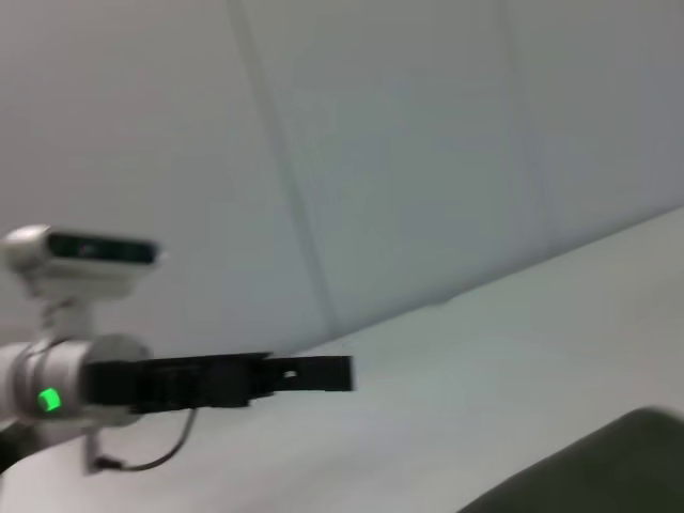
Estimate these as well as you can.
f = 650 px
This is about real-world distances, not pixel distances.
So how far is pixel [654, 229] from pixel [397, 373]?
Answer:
53.3 centimeters
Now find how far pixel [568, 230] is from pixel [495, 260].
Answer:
13.9 centimeters
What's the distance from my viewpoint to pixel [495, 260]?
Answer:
101.6 centimeters
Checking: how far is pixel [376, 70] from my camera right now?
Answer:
88.0 centimeters
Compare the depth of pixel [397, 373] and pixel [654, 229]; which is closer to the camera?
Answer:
pixel [397, 373]
